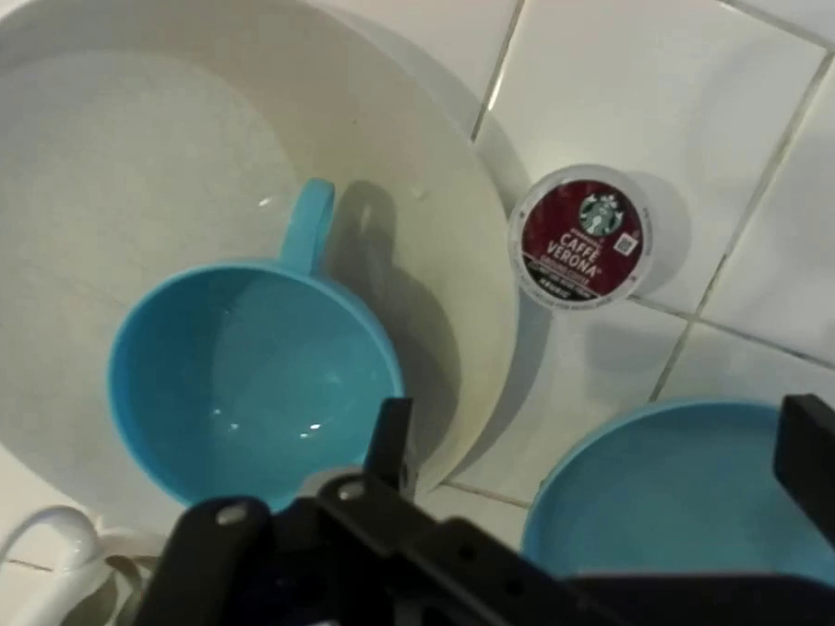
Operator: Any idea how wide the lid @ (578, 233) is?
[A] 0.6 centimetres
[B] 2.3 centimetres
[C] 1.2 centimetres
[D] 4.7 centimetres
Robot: D
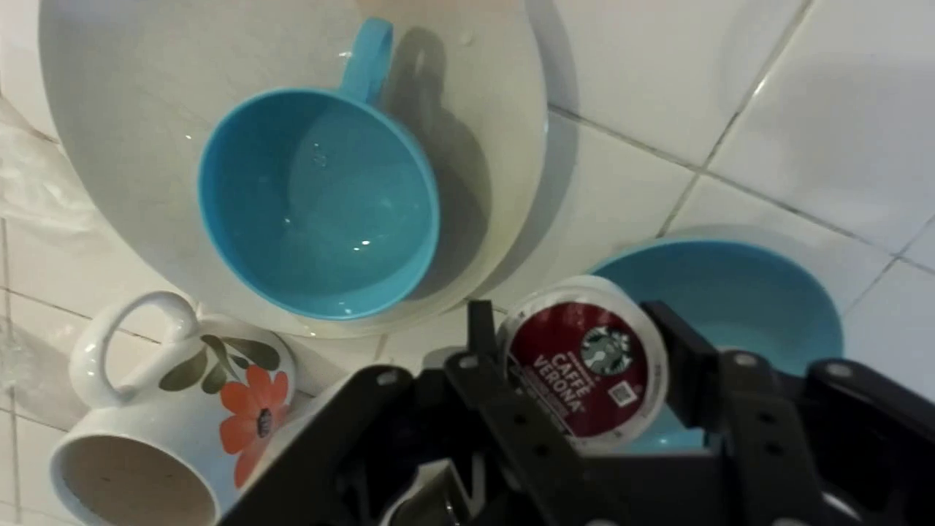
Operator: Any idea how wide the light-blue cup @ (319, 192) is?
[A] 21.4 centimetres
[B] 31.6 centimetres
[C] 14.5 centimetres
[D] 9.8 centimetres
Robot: D
